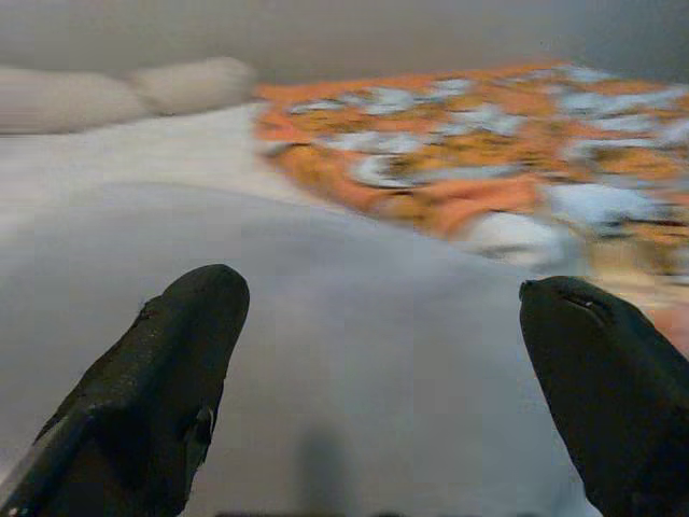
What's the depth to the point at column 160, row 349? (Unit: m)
The depth is 0.066 meters.
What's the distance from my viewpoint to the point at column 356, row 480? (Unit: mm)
About 146 millimeters from the camera.
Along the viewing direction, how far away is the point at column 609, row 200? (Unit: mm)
Roughly 484 millimeters from the viewpoint.
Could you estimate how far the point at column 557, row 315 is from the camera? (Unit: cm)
About 8.9 centimeters from the camera.
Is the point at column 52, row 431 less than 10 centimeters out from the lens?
yes
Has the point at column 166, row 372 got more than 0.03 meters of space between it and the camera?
yes
